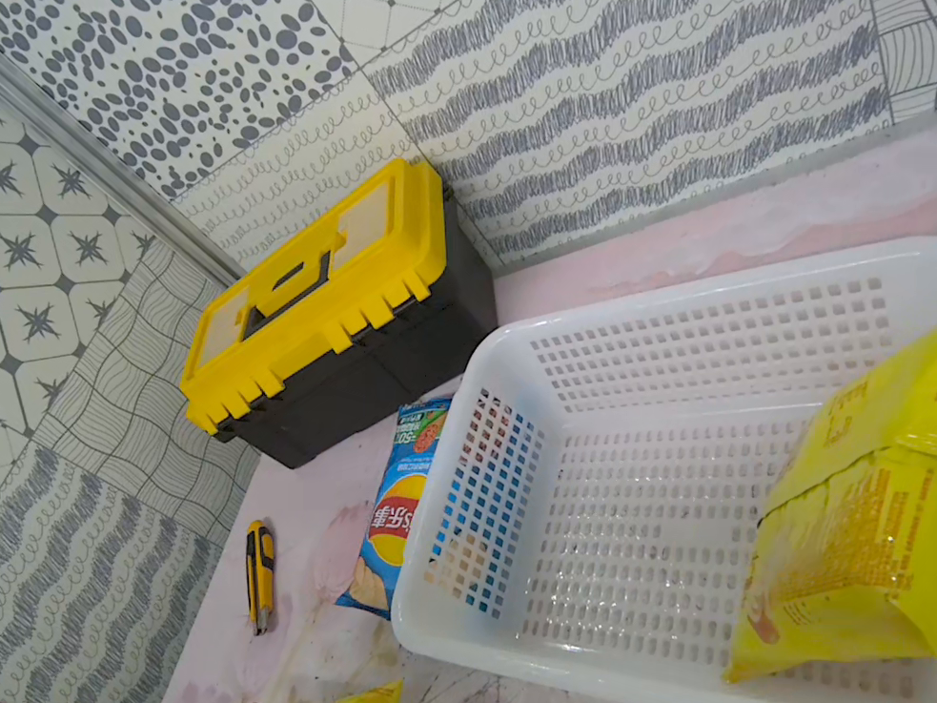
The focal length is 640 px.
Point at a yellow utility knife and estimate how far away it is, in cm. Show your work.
Pixel: (262, 550)
Endpoints: (260, 520), (260, 633)
Size in pixels = 633 - 520 = 113 px
Real size ≈ 13.6 cm
Distance = focal length · real size / size in pixels = 640 · 13.6 / 113 = 77.0 cm
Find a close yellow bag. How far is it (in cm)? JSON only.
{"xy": [917, 539], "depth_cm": 22.9}
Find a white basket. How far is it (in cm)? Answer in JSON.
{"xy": [631, 411], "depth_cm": 53.8}
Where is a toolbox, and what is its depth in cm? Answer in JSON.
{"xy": [357, 320], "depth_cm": 63.3}
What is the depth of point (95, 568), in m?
0.775
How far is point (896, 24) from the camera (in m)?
0.501
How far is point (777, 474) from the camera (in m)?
0.450
